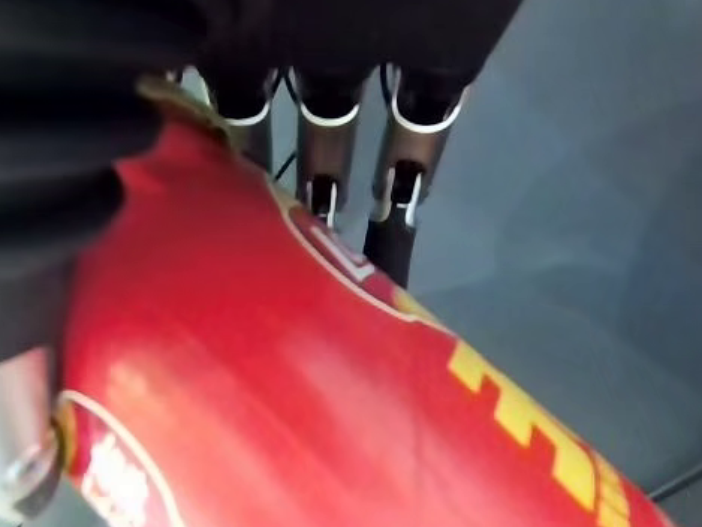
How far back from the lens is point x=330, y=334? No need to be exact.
approximately 0.08 m
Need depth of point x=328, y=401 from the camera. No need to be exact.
approximately 0.07 m
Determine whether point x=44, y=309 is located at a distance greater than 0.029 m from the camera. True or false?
true
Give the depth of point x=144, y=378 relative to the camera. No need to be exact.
approximately 0.07 m
